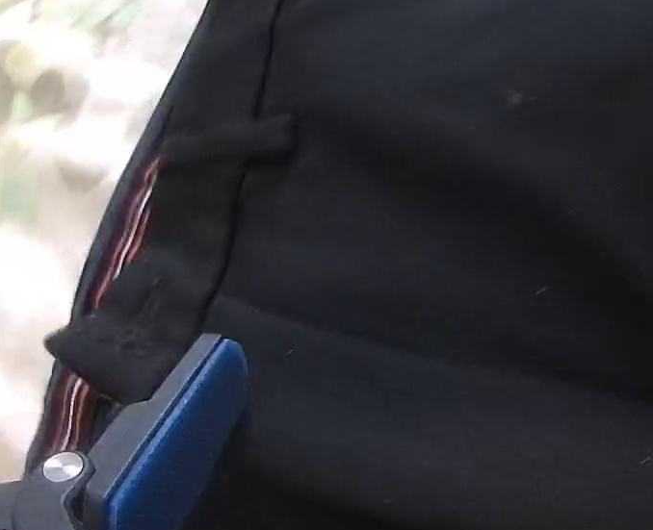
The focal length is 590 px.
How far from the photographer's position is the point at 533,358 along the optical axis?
115 mm

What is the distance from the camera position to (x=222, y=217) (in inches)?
6.19

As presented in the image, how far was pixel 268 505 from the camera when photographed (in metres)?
0.12

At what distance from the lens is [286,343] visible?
0.14m

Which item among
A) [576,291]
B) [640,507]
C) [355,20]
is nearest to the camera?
[640,507]

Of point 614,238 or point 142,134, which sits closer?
point 614,238

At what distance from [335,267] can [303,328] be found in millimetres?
16

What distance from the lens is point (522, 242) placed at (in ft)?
0.39

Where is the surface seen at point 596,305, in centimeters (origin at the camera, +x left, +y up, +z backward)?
(-5.3, -0.9, -11.0)

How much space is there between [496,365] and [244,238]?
2.82 inches

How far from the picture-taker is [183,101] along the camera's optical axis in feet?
0.59

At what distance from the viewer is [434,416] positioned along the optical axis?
0.12 meters

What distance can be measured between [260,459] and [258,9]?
0.13 m

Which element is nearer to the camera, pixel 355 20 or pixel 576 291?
pixel 576 291

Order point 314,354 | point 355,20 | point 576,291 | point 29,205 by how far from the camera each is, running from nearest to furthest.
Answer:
point 576,291
point 314,354
point 355,20
point 29,205

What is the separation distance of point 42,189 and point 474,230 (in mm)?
181

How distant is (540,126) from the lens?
12.2 centimetres

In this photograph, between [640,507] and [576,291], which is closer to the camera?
[640,507]

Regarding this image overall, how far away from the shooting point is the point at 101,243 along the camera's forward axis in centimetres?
18.5

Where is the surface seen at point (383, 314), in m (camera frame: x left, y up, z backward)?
(-0.012, -0.011, -0.131)

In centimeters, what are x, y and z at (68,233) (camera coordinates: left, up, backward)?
(9.7, 0.8, -20.7)

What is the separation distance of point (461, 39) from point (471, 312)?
6.8cm

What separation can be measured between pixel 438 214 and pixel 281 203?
0.04 m
